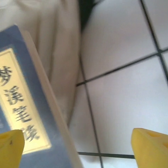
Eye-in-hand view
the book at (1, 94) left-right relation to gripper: left
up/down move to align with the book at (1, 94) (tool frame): up 1.2 cm
